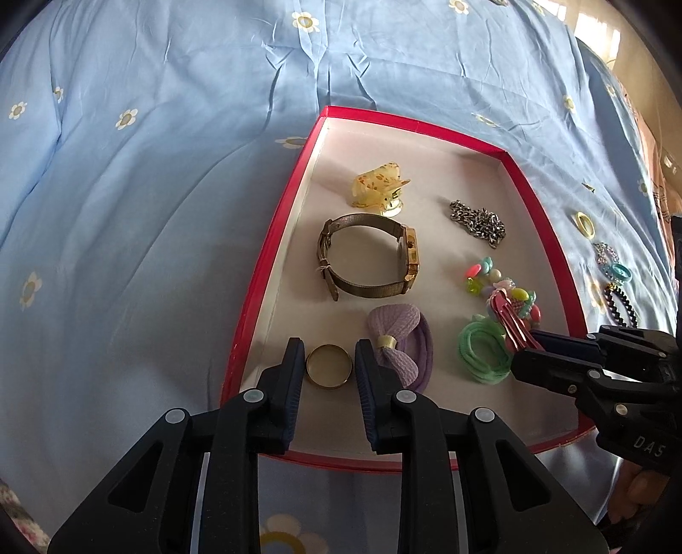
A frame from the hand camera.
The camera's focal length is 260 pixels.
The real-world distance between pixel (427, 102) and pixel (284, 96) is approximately 8.2 inches.
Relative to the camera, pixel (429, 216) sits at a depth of 7.3 inches.
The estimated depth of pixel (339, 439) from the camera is 4.1 inches.
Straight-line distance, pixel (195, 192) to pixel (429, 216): 6.9 inches.
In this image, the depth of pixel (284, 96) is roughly 11.8 inches.
